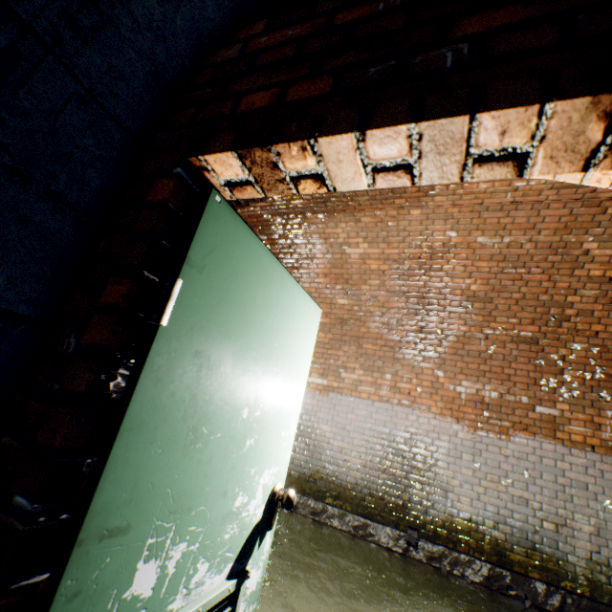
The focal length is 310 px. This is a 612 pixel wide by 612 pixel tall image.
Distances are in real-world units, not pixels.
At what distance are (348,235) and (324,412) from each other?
301 cm

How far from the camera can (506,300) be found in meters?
4.43

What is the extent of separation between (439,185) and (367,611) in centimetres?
474

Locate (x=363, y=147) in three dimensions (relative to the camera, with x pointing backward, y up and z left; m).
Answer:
(-0.71, 0.37, -0.13)

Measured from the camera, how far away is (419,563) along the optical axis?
3938mm

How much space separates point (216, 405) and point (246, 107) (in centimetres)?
96

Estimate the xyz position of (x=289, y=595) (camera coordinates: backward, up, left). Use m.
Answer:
(-3.26, -3.08, 0.18)

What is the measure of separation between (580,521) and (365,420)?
280 cm

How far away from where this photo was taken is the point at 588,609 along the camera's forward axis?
3.38 metres

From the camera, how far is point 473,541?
4.00 meters

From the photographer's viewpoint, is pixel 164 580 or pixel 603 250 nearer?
pixel 164 580

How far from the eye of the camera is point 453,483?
4.30 m

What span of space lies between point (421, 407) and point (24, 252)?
16.5ft

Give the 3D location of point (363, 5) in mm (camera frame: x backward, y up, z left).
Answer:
(-908, 892, -172)

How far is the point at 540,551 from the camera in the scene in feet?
12.3

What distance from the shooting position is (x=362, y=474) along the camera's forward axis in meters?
4.73

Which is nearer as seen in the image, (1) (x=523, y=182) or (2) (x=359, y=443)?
(1) (x=523, y=182)

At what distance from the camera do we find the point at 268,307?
4.26ft

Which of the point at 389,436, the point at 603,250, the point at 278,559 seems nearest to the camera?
the point at 278,559

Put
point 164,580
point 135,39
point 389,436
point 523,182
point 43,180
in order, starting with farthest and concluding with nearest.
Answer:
point 389,436 → point 523,182 → point 135,39 → point 164,580 → point 43,180

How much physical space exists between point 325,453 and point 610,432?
3.83 metres

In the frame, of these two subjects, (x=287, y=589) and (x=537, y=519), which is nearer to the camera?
(x=287, y=589)

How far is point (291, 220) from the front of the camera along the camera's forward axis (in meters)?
5.02
